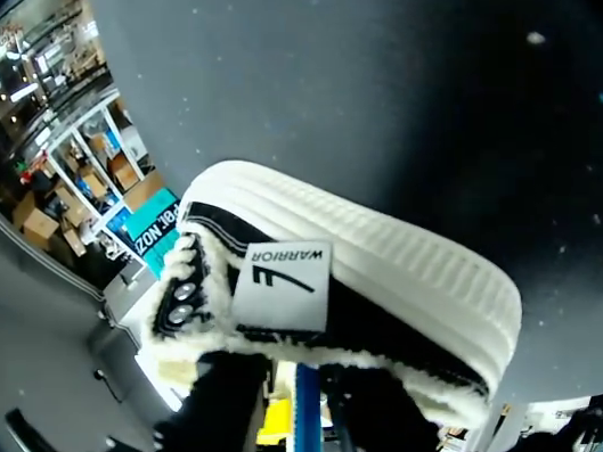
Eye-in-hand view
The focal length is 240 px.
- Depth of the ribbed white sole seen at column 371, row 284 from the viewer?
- It's roughly 3.5 in from the lens.
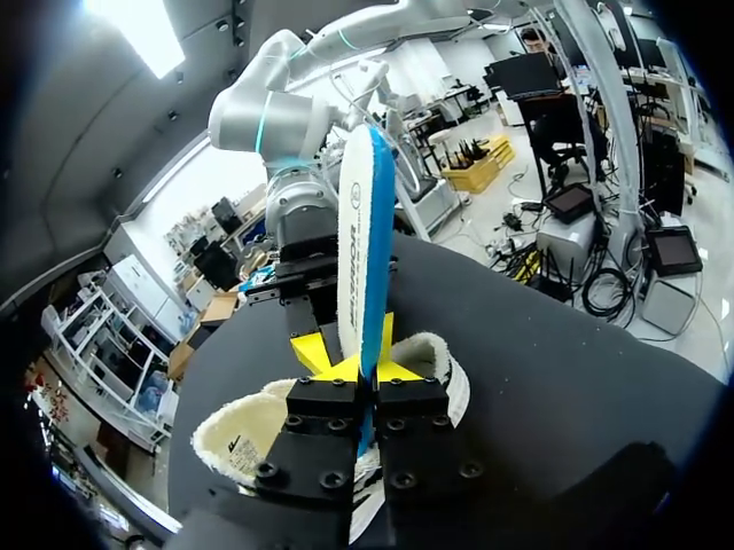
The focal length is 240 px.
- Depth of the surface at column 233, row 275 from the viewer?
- It's roughly 127.4 in from the lens.
